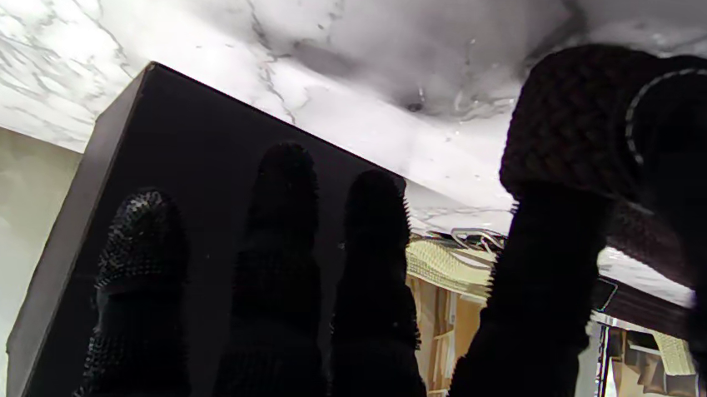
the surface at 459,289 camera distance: 57.3 cm.
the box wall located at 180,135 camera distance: 17.8 cm.
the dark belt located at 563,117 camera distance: 9.1 cm.
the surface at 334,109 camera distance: 18.0 cm.
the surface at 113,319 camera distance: 9.5 cm.
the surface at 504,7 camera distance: 9.7 cm.
